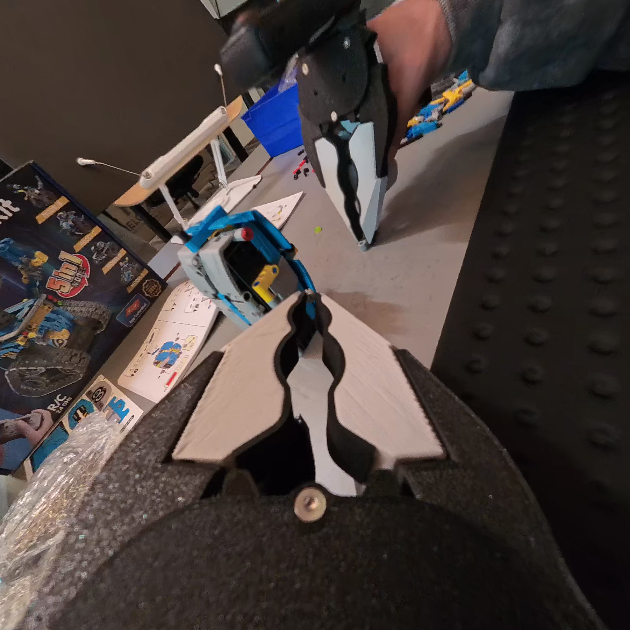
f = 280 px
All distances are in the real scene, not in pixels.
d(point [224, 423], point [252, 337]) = 3.7 centimeters
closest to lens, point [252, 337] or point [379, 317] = point [252, 337]
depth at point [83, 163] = 43.7 centimeters
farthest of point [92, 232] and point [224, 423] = point [92, 232]
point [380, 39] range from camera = 21.9 centimeters
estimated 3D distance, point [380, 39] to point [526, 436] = 28.1 centimeters
